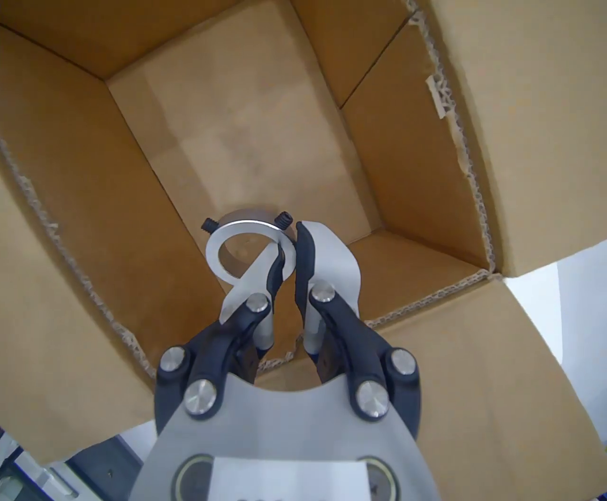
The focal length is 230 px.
range to the box at 94,166	170mm.
distance between the point at 42,276 and the box at 94,166	94mm.
Euclidean the point at 137,129–the point at 329,324	293mm.
farther-by the point at 42,276 vs the point at 329,324	41mm.
nearer the camera, the point at 435,429 or the point at 370,63	The point at 435,429.
depth diff the point at 137,129 - the point at 364,310	90mm.
